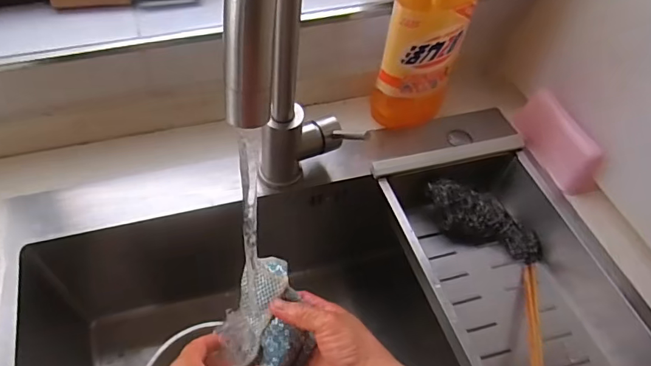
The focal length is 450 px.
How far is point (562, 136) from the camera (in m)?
0.537
